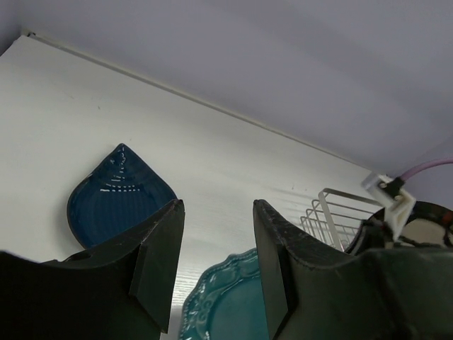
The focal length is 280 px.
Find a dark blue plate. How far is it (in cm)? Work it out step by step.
Location: (117, 195)
Opposite edges: (77, 241), (150, 168)
Span in the image = sqrt((150 - 77)**2 + (241 - 168)**2) = 103 px
Real span ~ 16.3 cm
Distance = focal length * real span / span in the image = 280 * 16.3 / 103 = 44.3 cm
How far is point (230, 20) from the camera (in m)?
0.611
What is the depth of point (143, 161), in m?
0.477
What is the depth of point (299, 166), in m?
0.752
